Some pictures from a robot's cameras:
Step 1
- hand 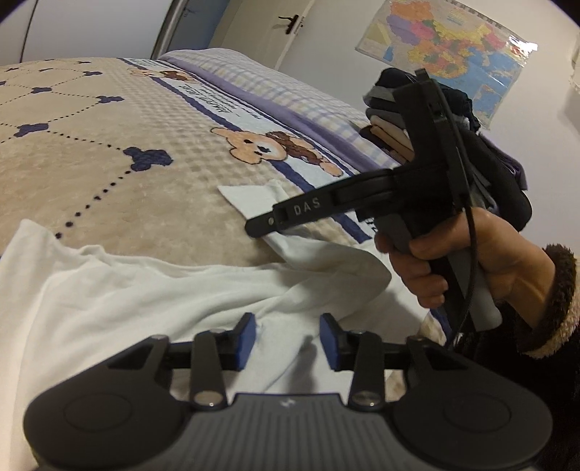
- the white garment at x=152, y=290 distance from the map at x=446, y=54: 73.3 inches
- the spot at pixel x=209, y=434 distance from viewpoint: 1.8 inches
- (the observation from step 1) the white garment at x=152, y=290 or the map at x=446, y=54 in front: the white garment
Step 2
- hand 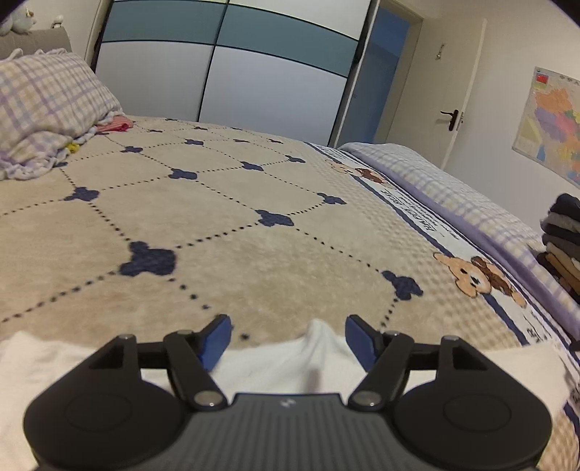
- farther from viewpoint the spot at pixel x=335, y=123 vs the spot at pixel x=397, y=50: the spot at pixel x=397, y=50
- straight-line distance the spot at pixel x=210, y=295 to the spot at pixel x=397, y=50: 139.5 inches
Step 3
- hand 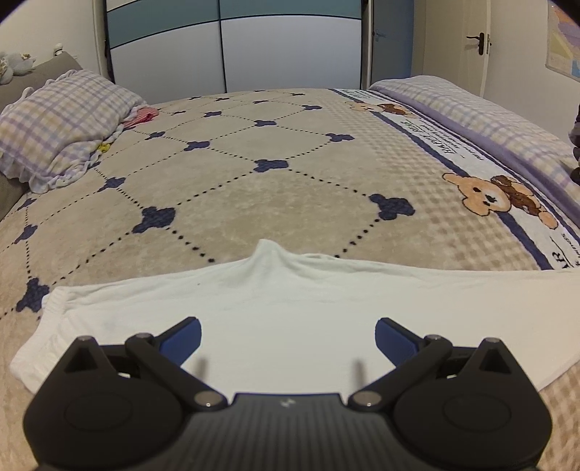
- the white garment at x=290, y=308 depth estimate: 8.4 inches
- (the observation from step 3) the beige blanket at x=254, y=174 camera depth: 15.9 inches
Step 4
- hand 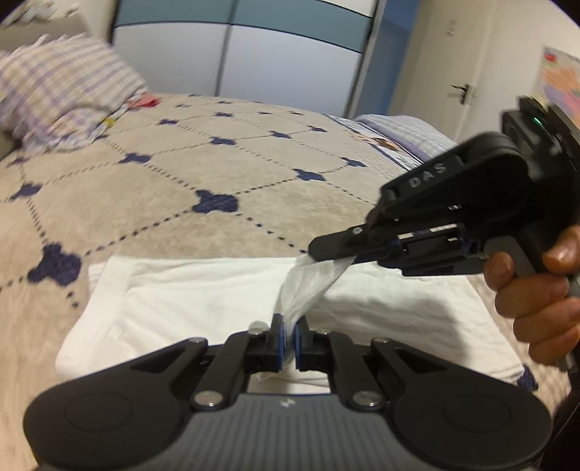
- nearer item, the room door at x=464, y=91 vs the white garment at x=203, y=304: the white garment
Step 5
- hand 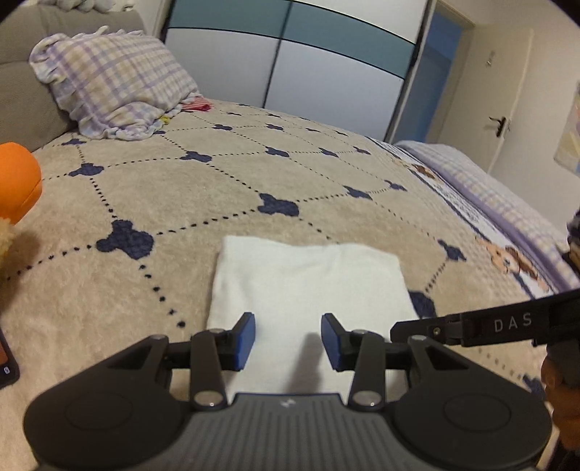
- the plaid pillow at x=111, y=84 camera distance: 17.8 inches
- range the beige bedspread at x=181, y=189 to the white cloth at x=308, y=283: 9.3 inches
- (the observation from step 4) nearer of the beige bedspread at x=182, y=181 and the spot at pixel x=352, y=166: the beige bedspread at x=182, y=181
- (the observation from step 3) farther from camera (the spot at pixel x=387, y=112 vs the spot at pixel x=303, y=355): the spot at pixel x=387, y=112
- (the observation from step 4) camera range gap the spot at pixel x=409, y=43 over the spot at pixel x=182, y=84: 24.1 inches
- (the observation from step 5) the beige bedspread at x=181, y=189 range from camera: 13.5 inches
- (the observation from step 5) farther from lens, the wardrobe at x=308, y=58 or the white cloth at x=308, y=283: the wardrobe
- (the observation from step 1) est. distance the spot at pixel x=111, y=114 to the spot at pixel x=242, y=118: 11.1 inches
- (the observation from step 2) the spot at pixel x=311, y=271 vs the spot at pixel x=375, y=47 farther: the spot at pixel x=375, y=47
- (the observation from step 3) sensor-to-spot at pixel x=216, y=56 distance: 50.2 inches
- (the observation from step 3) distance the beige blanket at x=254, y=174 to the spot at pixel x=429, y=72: 95.1 inches
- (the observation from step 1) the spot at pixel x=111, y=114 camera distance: 12.6 inches
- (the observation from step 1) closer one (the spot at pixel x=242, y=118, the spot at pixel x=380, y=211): the spot at pixel x=380, y=211
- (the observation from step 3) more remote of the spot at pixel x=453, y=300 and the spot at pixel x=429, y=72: the spot at pixel x=429, y=72
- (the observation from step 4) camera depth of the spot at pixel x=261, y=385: 5.9 inches
